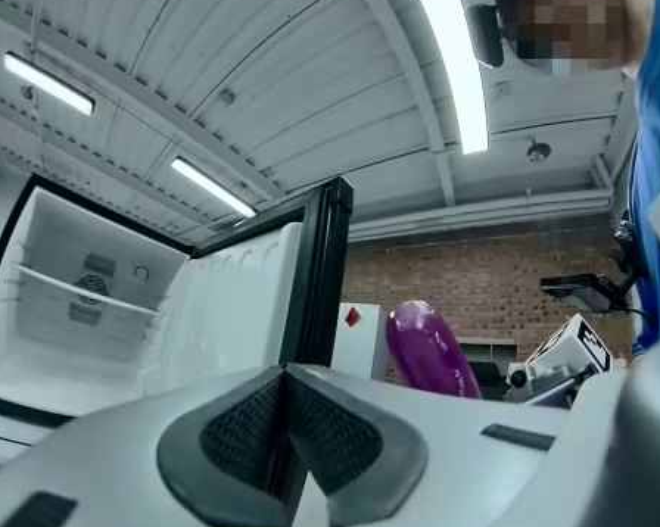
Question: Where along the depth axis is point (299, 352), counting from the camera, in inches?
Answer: 6.4 in

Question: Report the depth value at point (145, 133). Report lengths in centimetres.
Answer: 181.5 cm

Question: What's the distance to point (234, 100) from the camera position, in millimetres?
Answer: 1590 mm

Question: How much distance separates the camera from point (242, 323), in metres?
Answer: 0.254 m

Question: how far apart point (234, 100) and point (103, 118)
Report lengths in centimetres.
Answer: 180.5 cm

